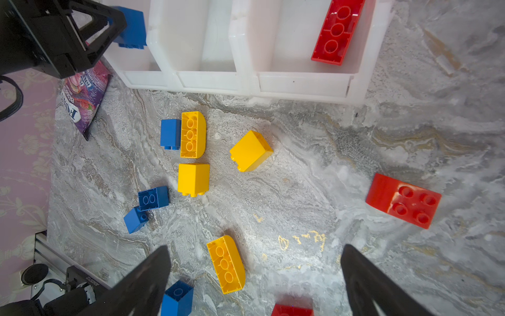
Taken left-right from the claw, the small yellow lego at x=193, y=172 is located 8.4 centimeters left.
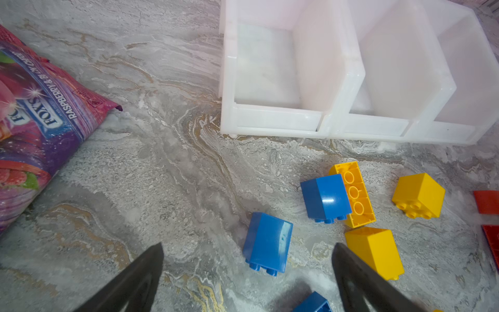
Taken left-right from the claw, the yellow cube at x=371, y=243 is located 12.3 centimeters right.
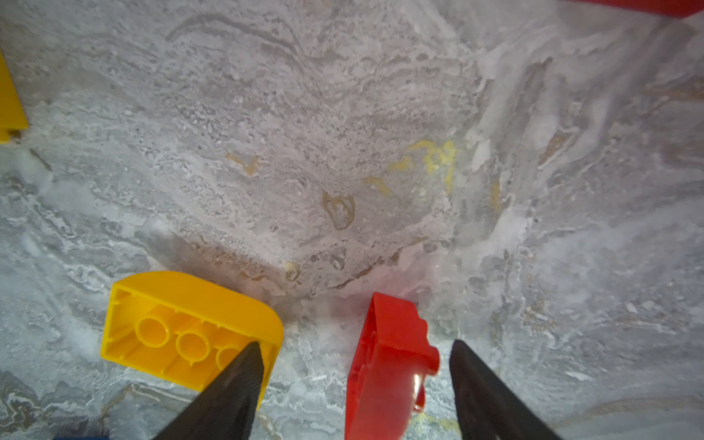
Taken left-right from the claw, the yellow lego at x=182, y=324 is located 6.8 centimeters left.
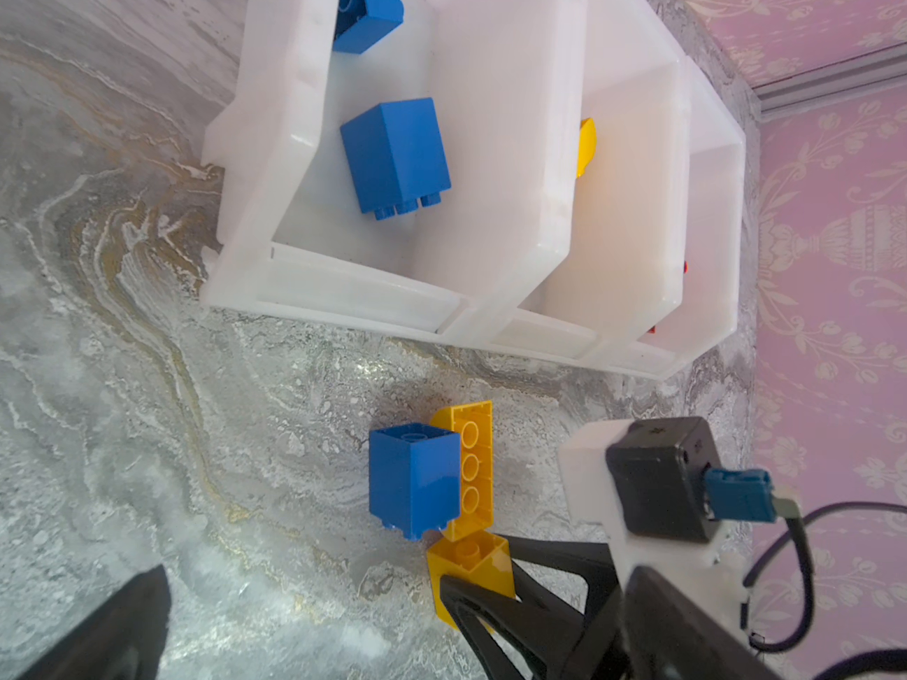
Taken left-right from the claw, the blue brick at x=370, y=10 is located 1.0 centimeters left.
